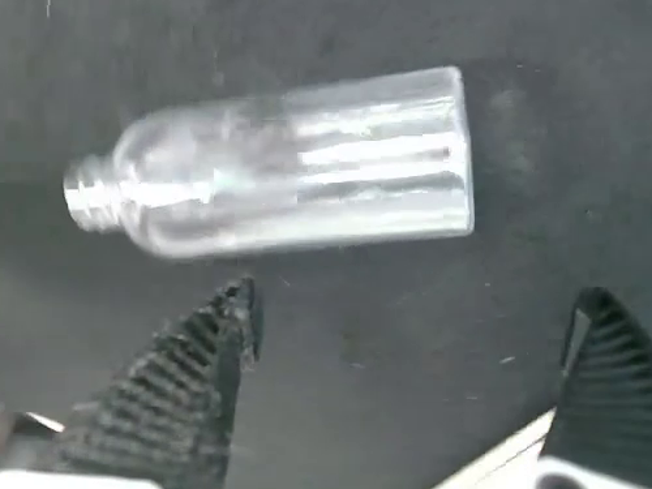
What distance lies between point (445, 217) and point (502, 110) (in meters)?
0.04

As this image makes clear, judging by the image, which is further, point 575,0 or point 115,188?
point 115,188

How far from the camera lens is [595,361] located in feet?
0.33

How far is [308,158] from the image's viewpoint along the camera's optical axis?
0.17 m

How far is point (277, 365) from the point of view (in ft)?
0.72

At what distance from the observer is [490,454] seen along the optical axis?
22.4 cm

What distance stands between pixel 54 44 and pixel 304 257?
0.10 metres

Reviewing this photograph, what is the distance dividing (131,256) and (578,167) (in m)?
0.14

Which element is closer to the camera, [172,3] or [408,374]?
[172,3]

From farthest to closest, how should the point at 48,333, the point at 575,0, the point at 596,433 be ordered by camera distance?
the point at 48,333, the point at 575,0, the point at 596,433

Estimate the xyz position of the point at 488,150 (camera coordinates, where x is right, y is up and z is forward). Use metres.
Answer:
(0.046, 0.027, 0.169)

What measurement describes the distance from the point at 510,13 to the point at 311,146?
64 millimetres

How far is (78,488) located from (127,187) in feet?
0.41

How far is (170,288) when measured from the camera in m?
0.21

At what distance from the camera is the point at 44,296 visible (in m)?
0.22

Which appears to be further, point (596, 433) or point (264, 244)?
point (264, 244)

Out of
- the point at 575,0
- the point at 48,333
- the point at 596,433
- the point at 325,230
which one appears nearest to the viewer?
the point at 596,433

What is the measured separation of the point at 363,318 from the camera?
0.670ft

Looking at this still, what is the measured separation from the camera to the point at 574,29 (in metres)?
0.15

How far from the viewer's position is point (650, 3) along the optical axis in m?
0.15

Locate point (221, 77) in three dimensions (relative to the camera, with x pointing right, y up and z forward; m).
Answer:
(-0.030, 0.048, 0.168)

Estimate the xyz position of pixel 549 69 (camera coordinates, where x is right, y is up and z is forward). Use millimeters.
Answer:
(59, 46, 157)

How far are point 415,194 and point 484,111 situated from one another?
0.03 meters
